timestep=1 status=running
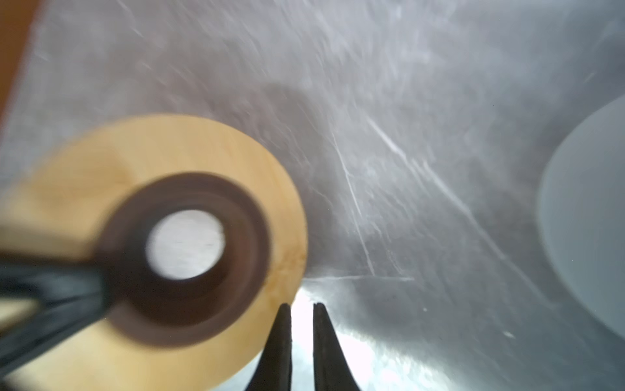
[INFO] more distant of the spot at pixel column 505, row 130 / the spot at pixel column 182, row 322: The spot at pixel column 505, row 130
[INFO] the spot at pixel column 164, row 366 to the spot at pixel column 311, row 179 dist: 107 millimetres
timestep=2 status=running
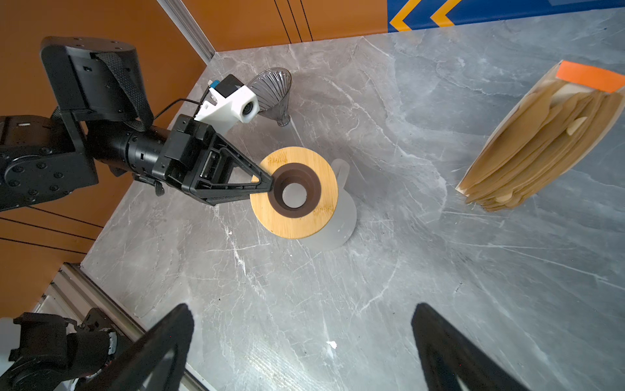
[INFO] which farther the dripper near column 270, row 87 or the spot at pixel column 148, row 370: The dripper near column 270, row 87
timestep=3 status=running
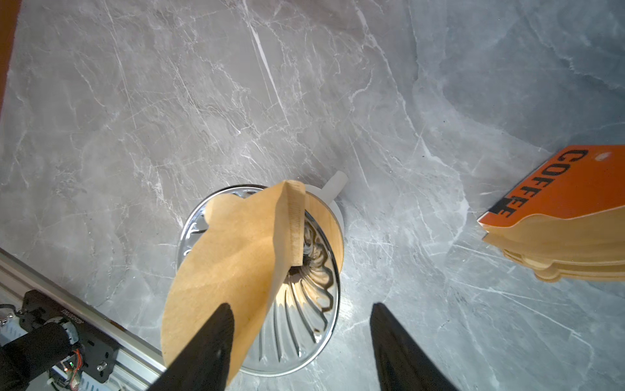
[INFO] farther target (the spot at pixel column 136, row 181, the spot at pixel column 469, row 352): The spot at pixel column 136, row 181
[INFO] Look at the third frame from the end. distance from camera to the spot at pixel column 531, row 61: 114 millimetres
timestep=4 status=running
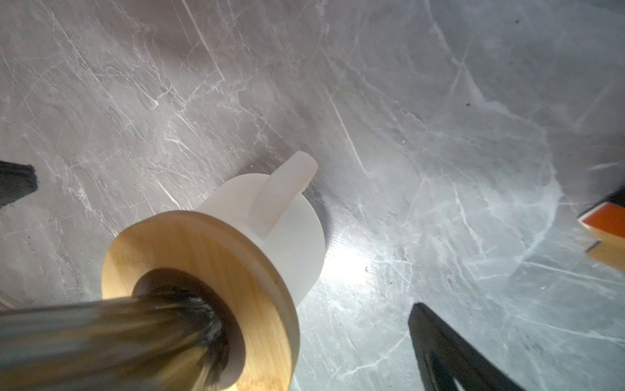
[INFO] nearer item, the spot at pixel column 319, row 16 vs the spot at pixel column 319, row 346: The spot at pixel column 319, row 16
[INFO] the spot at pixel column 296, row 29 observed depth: 148 millimetres
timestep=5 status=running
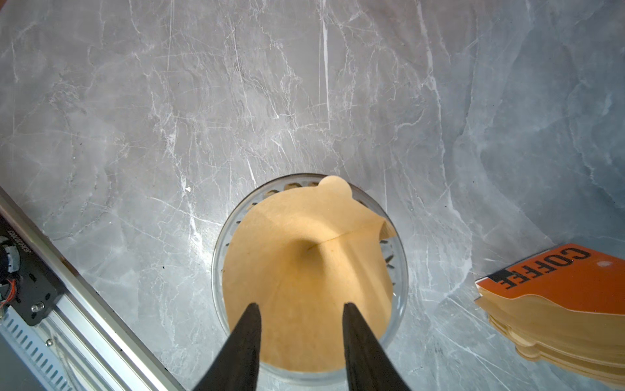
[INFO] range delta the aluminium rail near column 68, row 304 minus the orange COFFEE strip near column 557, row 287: 113 millimetres
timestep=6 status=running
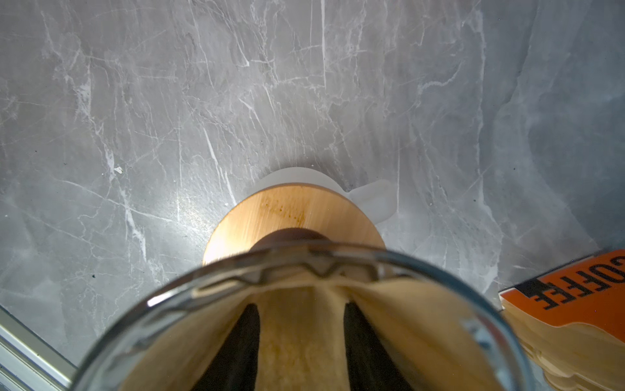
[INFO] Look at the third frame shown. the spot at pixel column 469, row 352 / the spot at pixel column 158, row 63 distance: 544 millimetres
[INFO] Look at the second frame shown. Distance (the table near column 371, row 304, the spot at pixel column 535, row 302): 173 millimetres
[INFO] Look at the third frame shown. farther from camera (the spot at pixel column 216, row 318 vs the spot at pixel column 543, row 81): The spot at pixel column 543, row 81
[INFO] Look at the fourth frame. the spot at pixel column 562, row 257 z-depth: 137 millimetres
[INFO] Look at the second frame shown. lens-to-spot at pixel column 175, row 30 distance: 690 millimetres
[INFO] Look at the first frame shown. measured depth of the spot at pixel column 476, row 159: 117 millimetres
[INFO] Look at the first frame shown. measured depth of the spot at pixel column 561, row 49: 110 millimetres
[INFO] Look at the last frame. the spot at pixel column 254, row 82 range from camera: 194 millimetres
